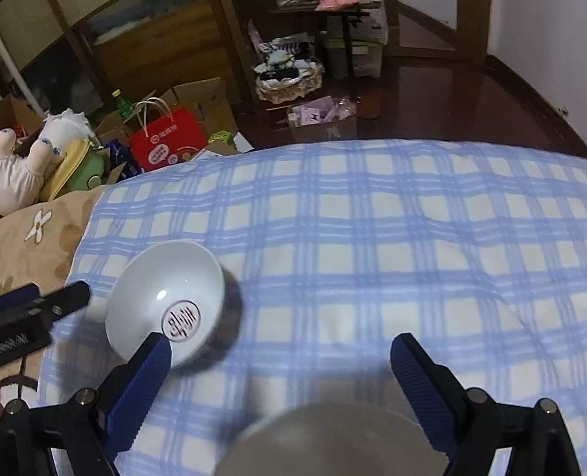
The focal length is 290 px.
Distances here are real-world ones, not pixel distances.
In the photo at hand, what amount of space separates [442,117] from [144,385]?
1.365 meters

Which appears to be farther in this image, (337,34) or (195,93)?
(337,34)

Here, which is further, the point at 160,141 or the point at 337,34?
the point at 337,34

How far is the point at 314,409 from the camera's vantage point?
5.09 inches

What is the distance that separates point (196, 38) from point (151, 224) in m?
1.067

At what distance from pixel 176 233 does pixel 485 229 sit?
0.320 meters

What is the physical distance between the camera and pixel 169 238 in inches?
11.78

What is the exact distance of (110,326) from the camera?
0.199m

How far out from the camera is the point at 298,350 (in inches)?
8.01

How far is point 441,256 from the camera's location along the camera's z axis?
0.725 ft

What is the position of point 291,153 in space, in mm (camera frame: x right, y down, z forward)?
(-2, -100, 330)

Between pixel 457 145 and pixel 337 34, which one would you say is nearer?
pixel 457 145

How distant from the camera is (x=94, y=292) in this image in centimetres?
26.2

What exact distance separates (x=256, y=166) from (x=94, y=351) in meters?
0.270

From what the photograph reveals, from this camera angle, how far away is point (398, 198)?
264 mm

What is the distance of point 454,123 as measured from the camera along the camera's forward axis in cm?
105.0

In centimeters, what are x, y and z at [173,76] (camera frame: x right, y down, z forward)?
(-53.5, -74.9, 108.0)

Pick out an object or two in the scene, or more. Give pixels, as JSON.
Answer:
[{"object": "white plate", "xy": [328, 473]}]
